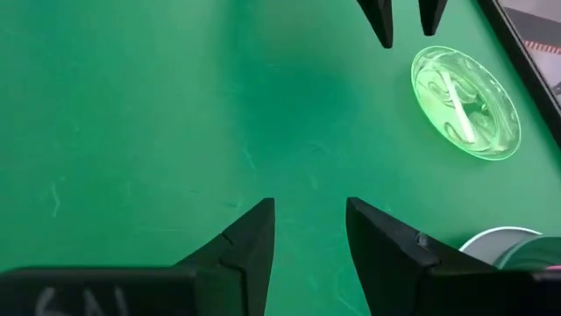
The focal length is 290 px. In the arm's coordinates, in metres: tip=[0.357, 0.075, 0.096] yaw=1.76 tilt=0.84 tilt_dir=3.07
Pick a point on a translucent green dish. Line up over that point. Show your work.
Translucent green dish: pixel (462, 96)
Where the gripper would land: (258, 246)
Gap right in the image ~ 0.245 m
Gap up in the image ~ 0.185 m
Image right, in the arm's axes = (cos(yaw), sin(yaw)) = (cos(1.76), sin(1.76)) = (-0.188, 0.982)
Image up, in the arm's axes = (-sin(yaw), cos(yaw)) = (-0.982, -0.188)
Move = gap right * image right + gap up * image up = 0.245 * (-0.188, 0.982) + 0.185 * (-0.982, -0.188) = (-0.228, 0.206) m
Goal = tip + move = (0.357, 0.075) + (-0.228, 0.206) = (0.129, 0.281) m
Distance to move = sqrt((-0.228)**2 + 0.206**2) = 0.307 m
Lined up to begin with (within 0.02 m)? 0.307 >= 0.02, so no
